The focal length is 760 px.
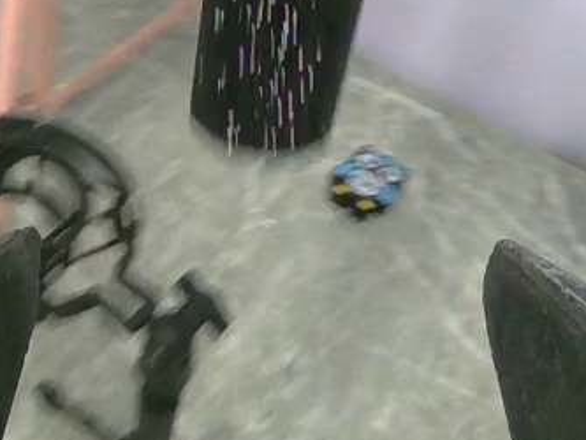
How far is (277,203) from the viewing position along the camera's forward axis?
641 millimetres

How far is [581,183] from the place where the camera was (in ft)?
2.44

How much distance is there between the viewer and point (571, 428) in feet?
0.35

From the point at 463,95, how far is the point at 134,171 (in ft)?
1.24

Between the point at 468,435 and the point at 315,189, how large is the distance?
0.775 feet

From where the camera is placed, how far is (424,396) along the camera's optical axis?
1.815ft

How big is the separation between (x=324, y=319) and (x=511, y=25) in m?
0.37

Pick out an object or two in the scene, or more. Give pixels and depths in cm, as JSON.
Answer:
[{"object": "tripod stand", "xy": [146, 430], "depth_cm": 34.9}]

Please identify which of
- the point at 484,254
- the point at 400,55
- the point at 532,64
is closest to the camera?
the point at 484,254

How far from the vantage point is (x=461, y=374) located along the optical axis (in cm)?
57.4

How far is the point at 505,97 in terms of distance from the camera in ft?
2.61

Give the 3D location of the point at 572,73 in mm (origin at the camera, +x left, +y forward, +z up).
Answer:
(-279, 745, 147)

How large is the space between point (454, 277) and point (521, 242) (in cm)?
8.6

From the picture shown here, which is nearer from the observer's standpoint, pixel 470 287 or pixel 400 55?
pixel 470 287

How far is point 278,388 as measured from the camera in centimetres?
53.3

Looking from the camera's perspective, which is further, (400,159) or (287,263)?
(400,159)

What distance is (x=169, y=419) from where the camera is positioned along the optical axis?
0.35 m

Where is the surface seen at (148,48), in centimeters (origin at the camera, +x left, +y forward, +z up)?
(14.1, 73.3, 16.8)
